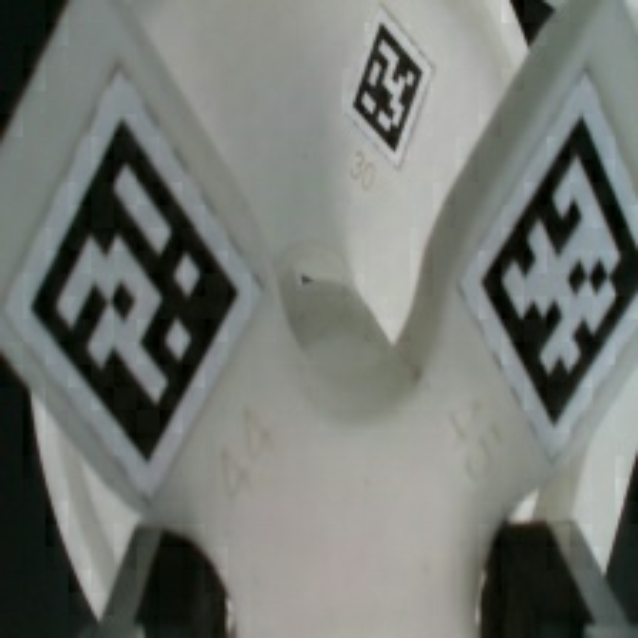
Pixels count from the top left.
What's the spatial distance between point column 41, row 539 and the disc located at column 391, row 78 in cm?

17.6

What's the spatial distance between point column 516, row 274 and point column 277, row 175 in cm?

12.2

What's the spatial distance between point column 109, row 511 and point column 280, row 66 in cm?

11.8

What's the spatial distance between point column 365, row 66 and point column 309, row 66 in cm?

2.2

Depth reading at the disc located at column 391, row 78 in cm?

17.3

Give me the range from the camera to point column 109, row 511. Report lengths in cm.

17.8

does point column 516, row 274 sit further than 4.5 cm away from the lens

yes

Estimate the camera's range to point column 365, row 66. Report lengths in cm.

17.1

